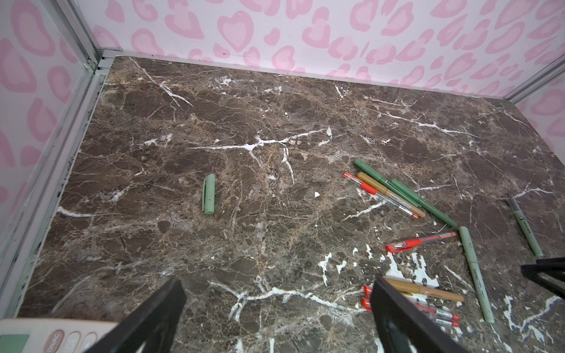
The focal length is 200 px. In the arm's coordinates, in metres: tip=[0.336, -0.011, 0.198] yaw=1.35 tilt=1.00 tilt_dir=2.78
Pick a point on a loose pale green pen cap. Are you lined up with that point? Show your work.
Loose pale green pen cap: pixel (208, 194)
Where the gripper would land if lowered straight down: (246, 292)
Offset right in the image ≈ -0.065 m
Offset up in the image ≈ 0.120 m
Image right, in the arm's axes = (cos(yaw), sin(yaw)) = (cos(1.35), sin(1.35)) = (0.219, 0.976)
Image up, in the arm's axes = (-sin(yaw), cos(yaw)) = (-0.976, 0.219)
Move = offset right · image right + offset up · image up = -0.065 · (0.219, 0.976) + 0.120 · (-0.976, 0.219) = (-0.131, -0.037) m
New position = tip + move = (0.336, -0.011) + (-0.131, -0.037) = (0.205, -0.048) m
Distance to move = √((-0.131)² + (-0.037)²) = 0.136 m
Lined up (within 0.02 m)? 0.136 ≥ 0.02, so no
